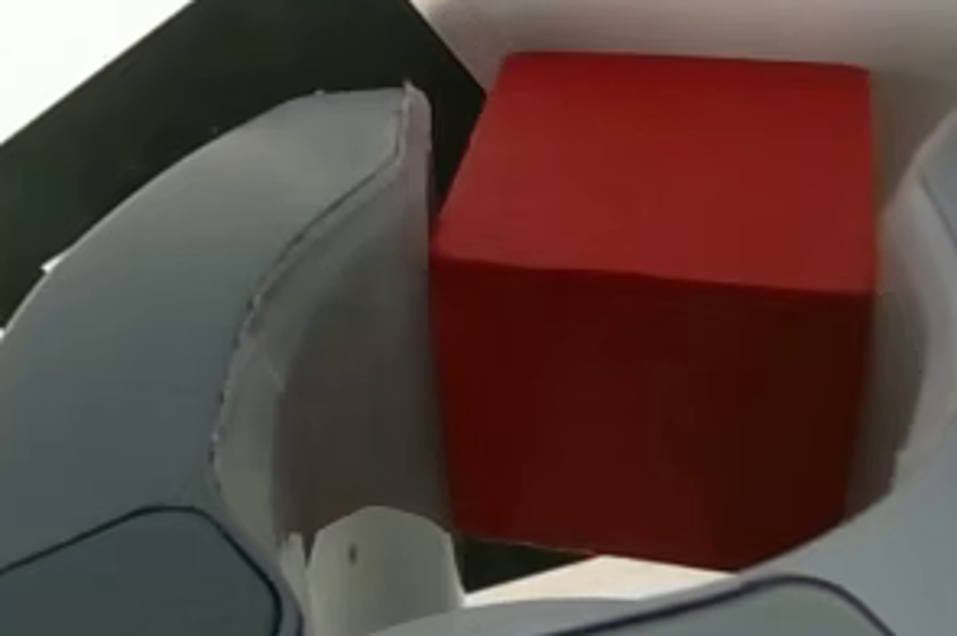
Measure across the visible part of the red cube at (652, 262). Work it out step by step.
True size ≈ 5.3 cm
Edges: (640, 557), (661, 61)
Apparent size = √((661 - 640)² + (557 - 61)²) = 496 px
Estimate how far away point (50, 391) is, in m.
0.087
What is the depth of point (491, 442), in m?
0.125
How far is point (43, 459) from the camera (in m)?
0.081
